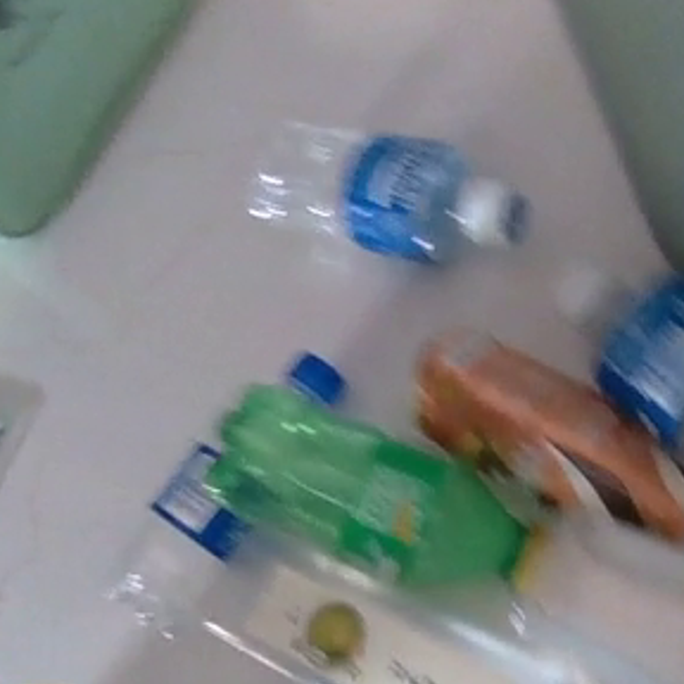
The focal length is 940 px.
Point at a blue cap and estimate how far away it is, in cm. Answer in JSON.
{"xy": [312, 378], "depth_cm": 48.0}
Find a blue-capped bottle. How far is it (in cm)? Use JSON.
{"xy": [402, 195], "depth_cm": 47.6}
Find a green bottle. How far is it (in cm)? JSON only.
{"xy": [393, 509], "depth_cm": 38.7}
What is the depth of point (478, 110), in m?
0.560
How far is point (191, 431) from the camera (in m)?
0.542
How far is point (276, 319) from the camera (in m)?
0.552
